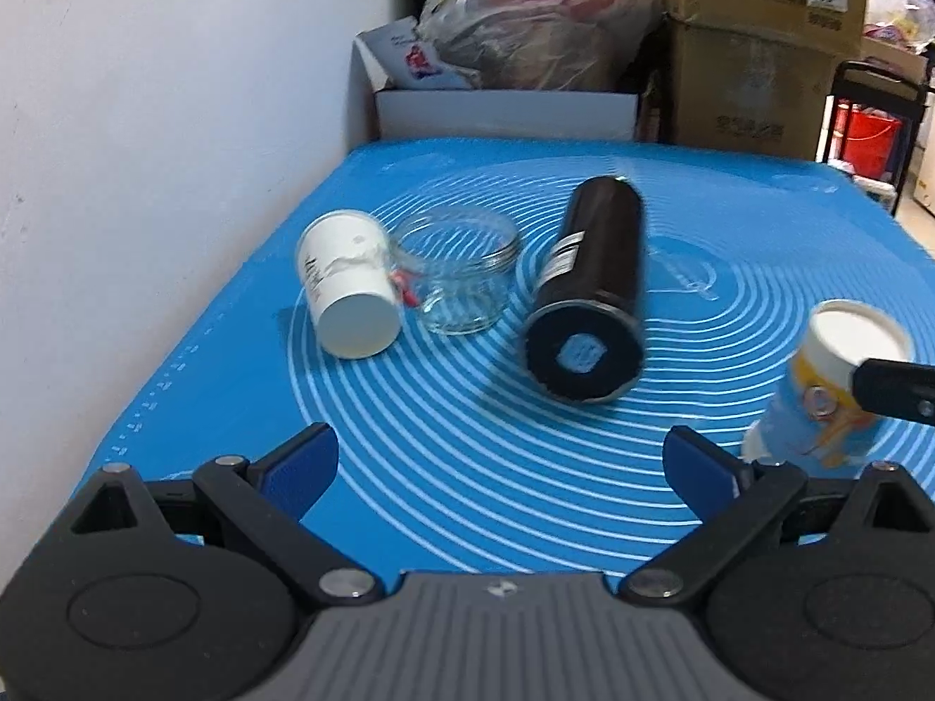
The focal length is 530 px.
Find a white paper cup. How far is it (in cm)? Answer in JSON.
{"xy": [343, 260], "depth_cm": 31.3}
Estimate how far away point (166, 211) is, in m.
0.337
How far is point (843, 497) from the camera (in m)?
0.080
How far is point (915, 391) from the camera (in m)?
0.127
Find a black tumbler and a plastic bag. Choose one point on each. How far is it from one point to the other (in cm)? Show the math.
Black tumbler: at (585, 342), depth ≈ 26.7 cm
Plastic bag: at (538, 15), depth ≈ 68.0 cm
Gap across the image ≈ 43.8 cm
Depth gap = 68.0 - 26.7 = 41.3 cm
Distance = √(gap across the image² + depth gap²) = √(43.8² + 41.3²) = 60.2 cm
